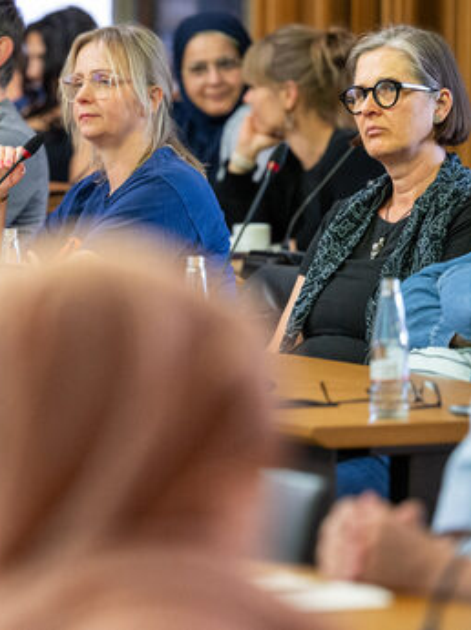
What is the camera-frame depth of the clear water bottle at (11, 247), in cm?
700.4
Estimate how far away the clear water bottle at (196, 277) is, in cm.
520.2
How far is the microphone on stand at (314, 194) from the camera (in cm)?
1020.1
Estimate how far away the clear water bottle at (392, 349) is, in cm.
528.0
